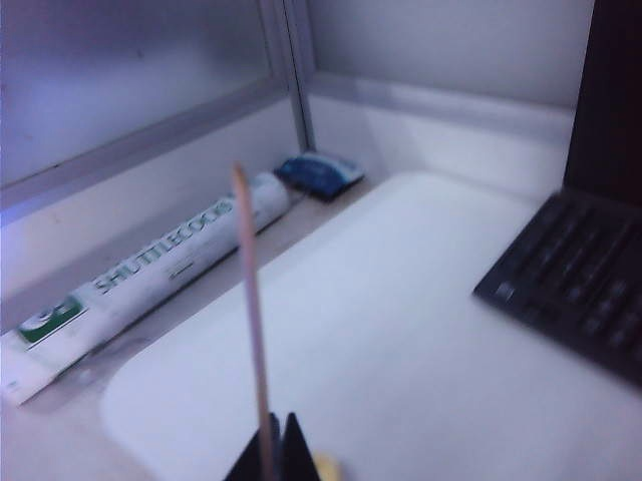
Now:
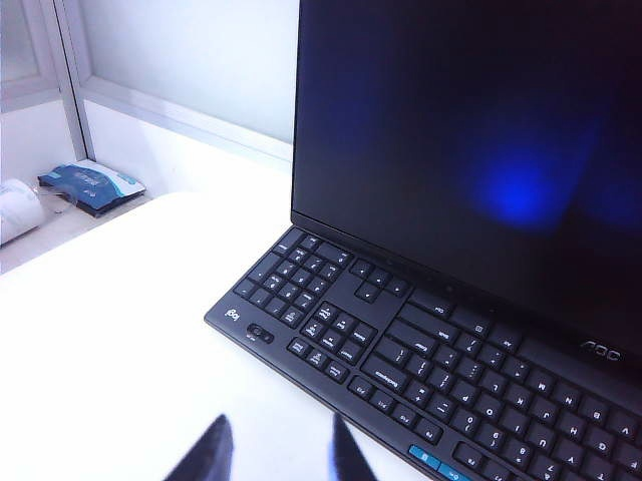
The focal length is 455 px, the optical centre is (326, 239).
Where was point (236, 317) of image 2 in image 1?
[509, 292]
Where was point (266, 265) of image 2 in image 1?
[532, 238]
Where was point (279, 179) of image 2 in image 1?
[522, 148]
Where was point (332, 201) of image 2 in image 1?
[621, 164]
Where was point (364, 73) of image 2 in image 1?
out of view
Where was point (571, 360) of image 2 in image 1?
out of view
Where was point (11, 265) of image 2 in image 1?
[270, 247]
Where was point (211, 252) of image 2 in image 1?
[456, 228]
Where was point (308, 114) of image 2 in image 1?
[599, 68]
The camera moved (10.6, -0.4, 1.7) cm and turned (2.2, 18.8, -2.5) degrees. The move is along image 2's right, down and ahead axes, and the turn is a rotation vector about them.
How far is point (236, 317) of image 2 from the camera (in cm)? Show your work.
Same point in image 1: (509, 292)
Lens distortion: small
Corrected for the turn = (509, 292) rotated by (-2.2, -18.8, 2.5) degrees = (349, 310)
Disparity in x = 349 − 236 = 113 px
Pixels from centre = 349 − 326 = 23 px
Depth = (focal length × move right − pixels from centre × move ahead) / disparity = (455 × 10.6 − 23 × 1.7) / 113 = (4823 − 39.1) / 113 = 4783.9 / 113 = 42.3 cm
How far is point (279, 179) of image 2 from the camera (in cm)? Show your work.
Same point in image 1: (522, 148)
Lens distortion: small
Corrected for the turn = (522, 148) rotated by (-2.2, -18.8, 2.5) degrees = (364, 177)
Disparity in x = 364 − 279 = 85 px
Pixels from centre = 364 − 326 = 38 px
Depth = (focal length × move right − pixels from centre × move ahead) / disparity = (455 × 10.6 − 38 × 1.7) / 85 = (4823 − 64.6) / 85 = 4758.4 / 85 = 56.0 cm
